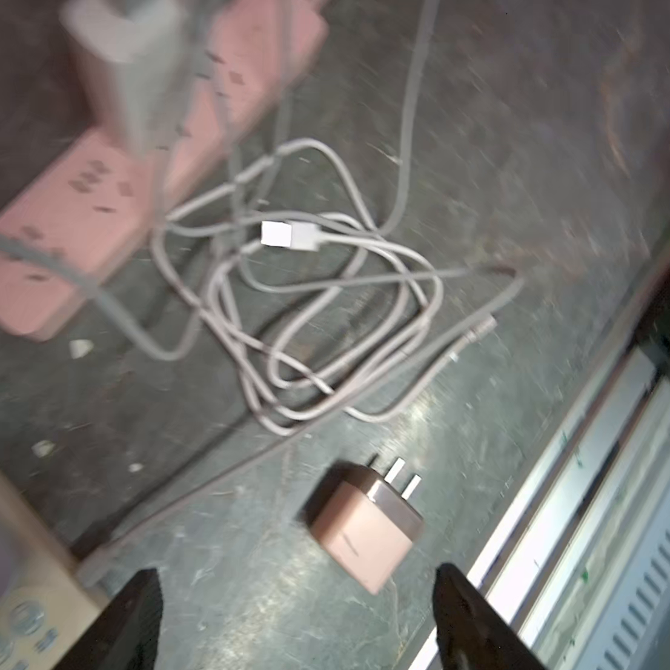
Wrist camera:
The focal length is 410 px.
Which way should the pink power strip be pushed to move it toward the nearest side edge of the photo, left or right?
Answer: left
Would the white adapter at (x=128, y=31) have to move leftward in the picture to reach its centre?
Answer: no
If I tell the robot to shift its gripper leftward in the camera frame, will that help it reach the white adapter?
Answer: yes
